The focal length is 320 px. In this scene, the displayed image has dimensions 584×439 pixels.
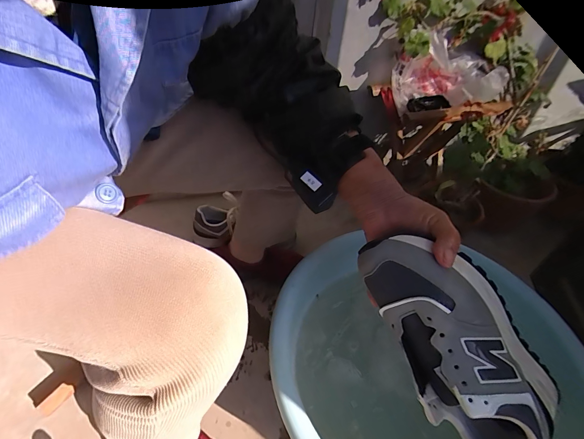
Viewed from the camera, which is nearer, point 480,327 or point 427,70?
point 480,327

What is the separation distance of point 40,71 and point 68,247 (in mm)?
119

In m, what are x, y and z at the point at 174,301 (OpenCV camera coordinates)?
(-0.079, 0.055, 0.219)

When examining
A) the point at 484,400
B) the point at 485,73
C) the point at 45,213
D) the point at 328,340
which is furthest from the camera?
the point at 485,73

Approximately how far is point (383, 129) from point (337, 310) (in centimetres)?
49.5

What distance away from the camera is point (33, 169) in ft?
0.647

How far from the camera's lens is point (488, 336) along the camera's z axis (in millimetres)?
303

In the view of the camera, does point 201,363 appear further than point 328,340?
No

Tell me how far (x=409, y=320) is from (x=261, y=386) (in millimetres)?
414

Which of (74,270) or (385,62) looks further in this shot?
(385,62)

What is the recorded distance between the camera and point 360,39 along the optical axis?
806mm

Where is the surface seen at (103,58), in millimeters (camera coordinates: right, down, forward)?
(-110, -93, 189)

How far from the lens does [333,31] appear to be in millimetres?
788

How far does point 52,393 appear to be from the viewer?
55.5 cm

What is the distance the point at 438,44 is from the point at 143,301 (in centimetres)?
91.0

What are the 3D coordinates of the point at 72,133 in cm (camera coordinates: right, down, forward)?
(-15.2, -5.9, 22.4)

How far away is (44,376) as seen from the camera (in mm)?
595

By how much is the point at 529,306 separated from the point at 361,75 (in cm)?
64.3

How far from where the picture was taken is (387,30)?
797 mm

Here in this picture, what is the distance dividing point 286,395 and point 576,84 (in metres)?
0.810

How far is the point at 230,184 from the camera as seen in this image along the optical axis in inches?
18.69

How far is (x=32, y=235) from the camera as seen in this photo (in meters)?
0.212

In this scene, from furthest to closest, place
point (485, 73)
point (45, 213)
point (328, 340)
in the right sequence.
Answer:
1. point (485, 73)
2. point (328, 340)
3. point (45, 213)
